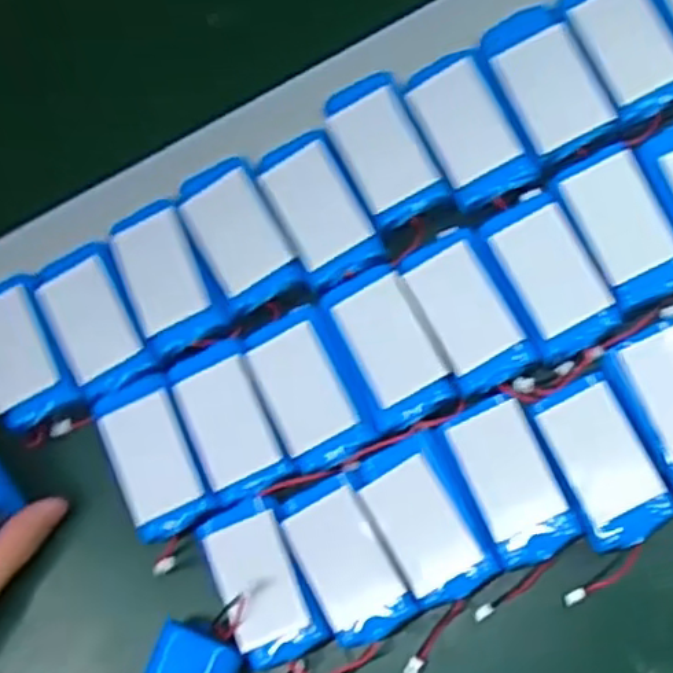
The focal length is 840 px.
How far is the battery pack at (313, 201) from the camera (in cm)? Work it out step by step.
Endpoints: (285, 145), (353, 276)
Physical size ≈ 6.4 cm
Size in the image = sqrt((353 - 285)^2 + (276 - 145)^2) = 148 px
Depth = focal length * physical size / size in the image = 840 * 6.4 / 148 = 36.3 cm
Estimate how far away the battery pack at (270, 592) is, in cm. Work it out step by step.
Endpoints: (223, 511), (293, 660)
Physical size ≈ 6.8 cm
Size in the image = sqrt((293 - 223)^2 + (660 - 511)^2) = 165 px
Depth = focal length * physical size / size in the image = 840 * 6.8 / 165 = 34.6 cm
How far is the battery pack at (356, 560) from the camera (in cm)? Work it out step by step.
Endpoints: (307, 488), (384, 638)
Physical size ≈ 6.9 cm
Size in the image = sqrt((384 - 307)^2 + (638 - 488)^2) = 169 px
Depth = focal length * physical size / size in the image = 840 * 6.9 / 169 = 34.3 cm
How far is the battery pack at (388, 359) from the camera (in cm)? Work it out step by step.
Endpoints: (353, 277), (421, 419)
Physical size ≈ 6.6 cm
Size in the image = sqrt((421 - 353)^2 + (419 - 277)^2) = 157 px
Depth = focal length * physical size / size in the image = 840 * 6.6 / 157 = 35.3 cm
